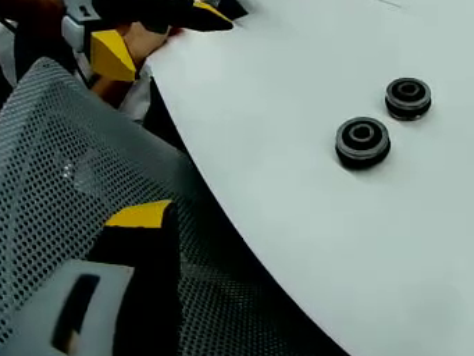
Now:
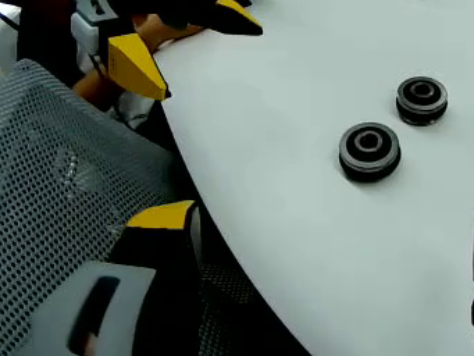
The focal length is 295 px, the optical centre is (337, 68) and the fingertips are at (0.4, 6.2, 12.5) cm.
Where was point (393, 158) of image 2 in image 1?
[384, 147]
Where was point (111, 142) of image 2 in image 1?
[122, 136]
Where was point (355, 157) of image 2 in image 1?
[349, 146]
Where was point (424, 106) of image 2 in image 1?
[410, 102]
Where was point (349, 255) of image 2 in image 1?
[347, 233]
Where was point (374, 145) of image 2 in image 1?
[367, 136]
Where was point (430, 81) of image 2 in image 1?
[415, 81]
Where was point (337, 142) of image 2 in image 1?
[333, 134]
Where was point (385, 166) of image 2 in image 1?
[377, 154]
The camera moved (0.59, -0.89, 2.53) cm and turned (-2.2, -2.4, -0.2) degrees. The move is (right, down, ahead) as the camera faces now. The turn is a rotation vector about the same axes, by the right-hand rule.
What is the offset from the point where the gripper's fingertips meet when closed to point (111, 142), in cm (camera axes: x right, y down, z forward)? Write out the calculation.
Same point in image 1: (122, 136)
Lens distortion: too large to triangulate
Estimated depth ≈ 17.0 cm
Right of the camera ≈ -17.1 cm
Down from the camera ≈ 5.6 cm
From the fingertips = (right, down, depth) - fingertips = (-17.1, 5.6, 17.0) - (0.4, 6.2, 12.5) = (-17.5, -0.6, 4.5) cm
Between the fingers? no
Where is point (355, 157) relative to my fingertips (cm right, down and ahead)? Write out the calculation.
Same point in image 1: (349, 146)
Lens distortion: small
With the camera's turn undone = (349, 146) rotated by (2.2, 2.4, 0.2) degrees = (361, 134)
Shift in y = 134 - 157 = -23 px
Pixels from centre = 134 - 68 = 66 px
Depth = (focal length × move down - pixels from centre × move ahead) / shift = (295 × (-0.89) - 66 × 2.53) / (-23) = (-262.55 - 166.98) / (-23) = -429.53 / (-23) = 18.7 cm
Right of the camera ≈ 1.2 cm
Down from the camera ≈ 5.8 cm
From the fingertips = (right, down, depth) - fingertips = (1.2, 5.8, 18.7) - (0.4, 6.2, 12.5) = (0.8, -0.4, 6.2) cm
Between the fingers? no
